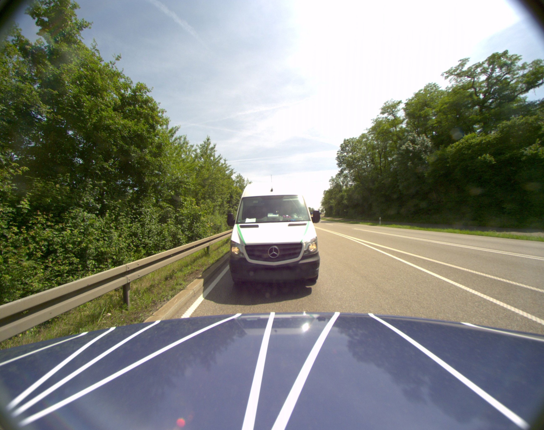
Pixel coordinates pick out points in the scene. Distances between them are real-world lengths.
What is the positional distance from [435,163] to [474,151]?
3374mm

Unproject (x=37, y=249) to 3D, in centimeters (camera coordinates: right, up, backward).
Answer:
(-467, -65, -379)

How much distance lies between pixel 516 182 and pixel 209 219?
25519 millimetres

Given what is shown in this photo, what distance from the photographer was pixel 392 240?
1118 centimetres

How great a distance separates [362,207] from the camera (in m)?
49.3

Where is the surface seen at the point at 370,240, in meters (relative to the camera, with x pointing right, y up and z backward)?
(5.80, -1.39, -11.33)

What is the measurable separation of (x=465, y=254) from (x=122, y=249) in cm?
1194

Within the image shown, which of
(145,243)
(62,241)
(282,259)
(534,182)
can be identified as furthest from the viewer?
(534,182)

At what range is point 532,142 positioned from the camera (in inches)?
624

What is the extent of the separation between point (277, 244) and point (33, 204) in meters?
5.13

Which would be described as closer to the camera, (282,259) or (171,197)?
(282,259)

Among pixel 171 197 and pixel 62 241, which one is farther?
pixel 171 197

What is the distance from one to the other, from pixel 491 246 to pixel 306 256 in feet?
34.1

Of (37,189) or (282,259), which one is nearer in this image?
(282,259)

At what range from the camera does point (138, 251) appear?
261 inches

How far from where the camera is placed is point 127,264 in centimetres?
589

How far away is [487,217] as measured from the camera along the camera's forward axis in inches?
707

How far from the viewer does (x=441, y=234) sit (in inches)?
515

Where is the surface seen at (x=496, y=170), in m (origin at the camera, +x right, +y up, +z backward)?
(19.92, 4.14, -17.06)

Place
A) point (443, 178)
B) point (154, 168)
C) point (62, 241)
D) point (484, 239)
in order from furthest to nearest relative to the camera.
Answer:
point (443, 178), point (484, 239), point (154, 168), point (62, 241)

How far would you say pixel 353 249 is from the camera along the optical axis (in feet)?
28.9

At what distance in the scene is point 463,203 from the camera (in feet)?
68.7

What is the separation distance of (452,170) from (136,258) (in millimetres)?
28209
